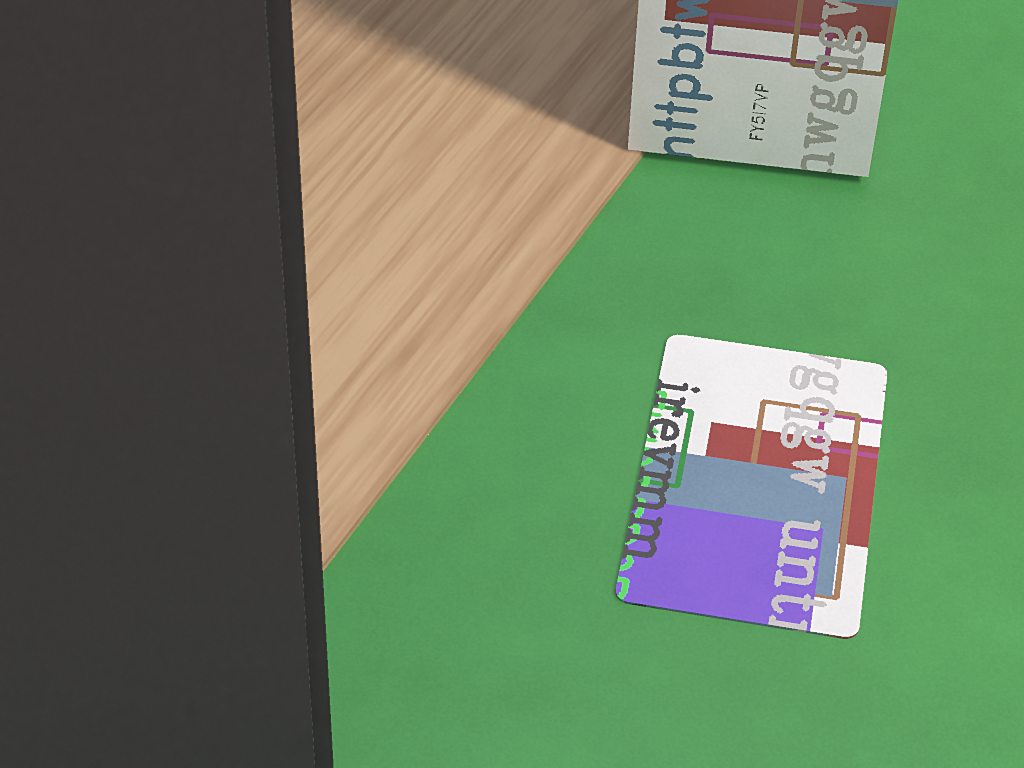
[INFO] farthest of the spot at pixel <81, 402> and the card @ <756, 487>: the card @ <756, 487>
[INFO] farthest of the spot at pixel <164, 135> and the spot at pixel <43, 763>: the spot at pixel <43, 763>
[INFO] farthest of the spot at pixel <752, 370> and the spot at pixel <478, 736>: the spot at pixel <752, 370>
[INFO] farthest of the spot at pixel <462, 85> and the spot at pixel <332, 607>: the spot at pixel <462, 85>
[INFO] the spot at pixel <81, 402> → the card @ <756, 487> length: 21.8 cm
